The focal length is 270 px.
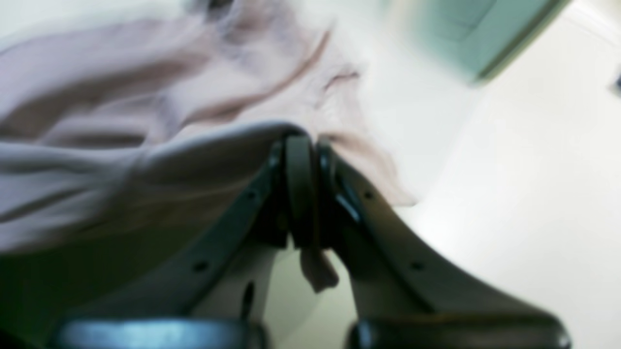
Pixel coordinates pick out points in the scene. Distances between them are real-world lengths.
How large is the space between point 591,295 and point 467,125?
22.6cm

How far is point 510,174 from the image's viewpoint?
1.064 ft

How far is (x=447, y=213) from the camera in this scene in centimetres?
29.0

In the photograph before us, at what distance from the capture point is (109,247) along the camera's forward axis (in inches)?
8.20

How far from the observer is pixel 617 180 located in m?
0.350

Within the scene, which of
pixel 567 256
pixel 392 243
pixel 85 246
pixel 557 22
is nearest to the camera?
pixel 392 243

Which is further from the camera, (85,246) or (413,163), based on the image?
(413,163)

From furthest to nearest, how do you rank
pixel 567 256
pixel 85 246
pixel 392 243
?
pixel 567 256 > pixel 85 246 > pixel 392 243

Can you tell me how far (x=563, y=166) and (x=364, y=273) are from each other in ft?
1.356

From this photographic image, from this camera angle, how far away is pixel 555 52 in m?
0.427

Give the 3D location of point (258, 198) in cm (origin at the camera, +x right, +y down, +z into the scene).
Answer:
(-1.7, 0.7, 8.4)

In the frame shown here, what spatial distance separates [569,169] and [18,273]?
0.579m

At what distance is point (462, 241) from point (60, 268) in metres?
0.359

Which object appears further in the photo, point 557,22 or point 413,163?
point 557,22

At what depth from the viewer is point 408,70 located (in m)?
0.363

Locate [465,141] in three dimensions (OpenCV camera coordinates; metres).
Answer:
(0.193, -0.042, 0.333)

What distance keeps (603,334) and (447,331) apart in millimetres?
387

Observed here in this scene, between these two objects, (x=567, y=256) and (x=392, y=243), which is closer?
(x=392, y=243)

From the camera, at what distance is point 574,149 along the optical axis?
358 mm

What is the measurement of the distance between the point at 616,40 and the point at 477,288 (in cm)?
71.6

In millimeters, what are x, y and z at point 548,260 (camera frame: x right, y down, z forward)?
(260, 94, 288)

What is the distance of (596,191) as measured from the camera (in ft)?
1.106

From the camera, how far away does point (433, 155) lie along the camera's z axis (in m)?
0.317
